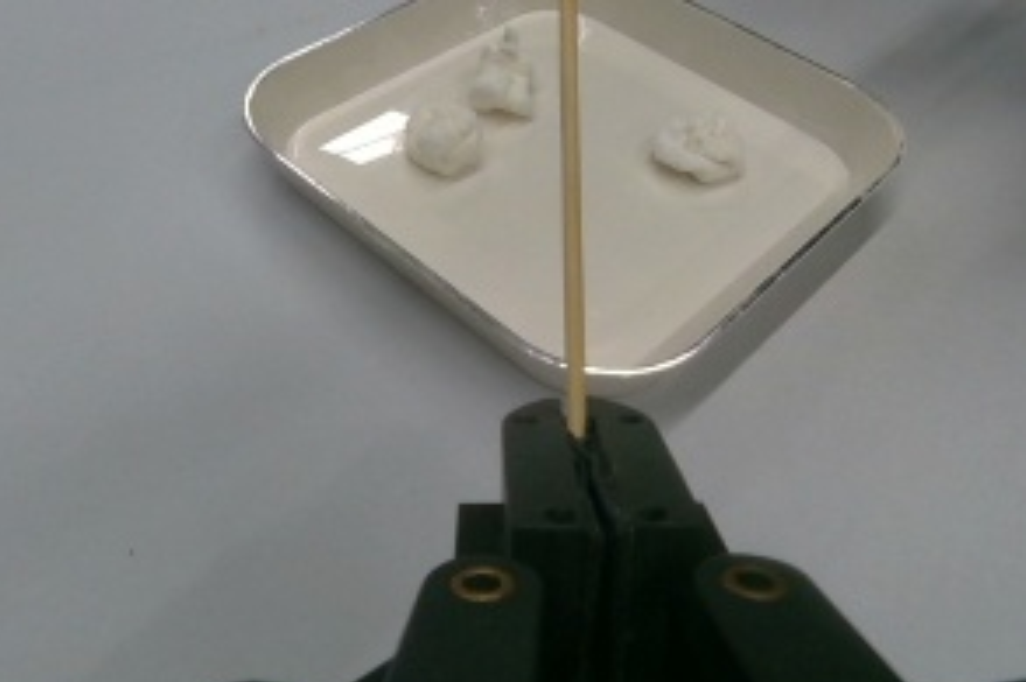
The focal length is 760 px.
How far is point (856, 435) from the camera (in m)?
0.181
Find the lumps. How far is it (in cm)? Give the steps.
Pixel: (442, 138)
Endpoints: (404, 143), (481, 143)
Apparent span = 481 - 404 = 77 px
Physical span ~ 2.2 cm
Depth = focal length * physical span / apparent span = 760 * 2.2 / 77 = 21.7 cm
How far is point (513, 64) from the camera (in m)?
0.237
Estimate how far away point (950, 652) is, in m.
0.152
